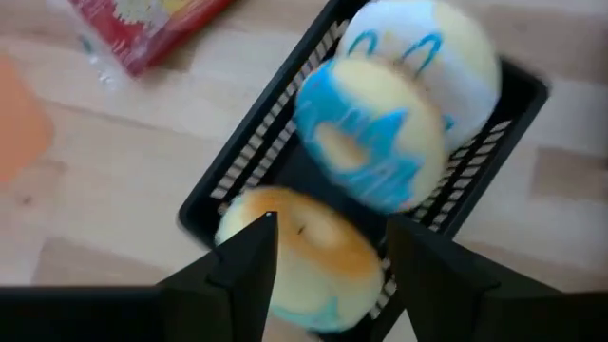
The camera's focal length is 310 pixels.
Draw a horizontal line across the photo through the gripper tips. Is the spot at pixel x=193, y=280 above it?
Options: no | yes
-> no
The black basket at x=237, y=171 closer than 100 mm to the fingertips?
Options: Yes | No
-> Yes
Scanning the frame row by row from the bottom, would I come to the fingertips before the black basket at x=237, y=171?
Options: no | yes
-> yes
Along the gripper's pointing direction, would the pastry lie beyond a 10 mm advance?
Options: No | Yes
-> Yes
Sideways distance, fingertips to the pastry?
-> left 7 mm
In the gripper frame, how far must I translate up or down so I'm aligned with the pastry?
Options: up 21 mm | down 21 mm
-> down 21 mm
